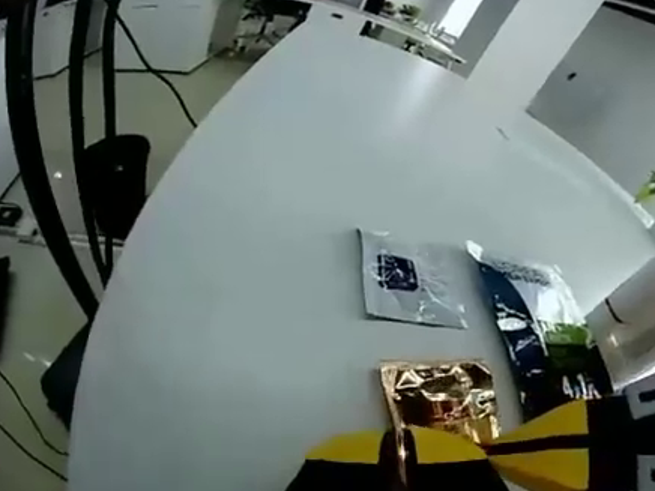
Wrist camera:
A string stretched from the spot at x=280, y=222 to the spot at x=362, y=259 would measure 2.0 in.
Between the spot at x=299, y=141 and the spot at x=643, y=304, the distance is 11.9 in.
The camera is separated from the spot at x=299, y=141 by 9.8 in.
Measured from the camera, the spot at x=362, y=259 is 7.0 in away.
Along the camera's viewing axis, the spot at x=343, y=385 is 4.9 in out.
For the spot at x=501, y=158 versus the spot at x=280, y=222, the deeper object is the spot at x=501, y=158.
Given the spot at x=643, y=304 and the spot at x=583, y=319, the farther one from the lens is the spot at x=583, y=319.
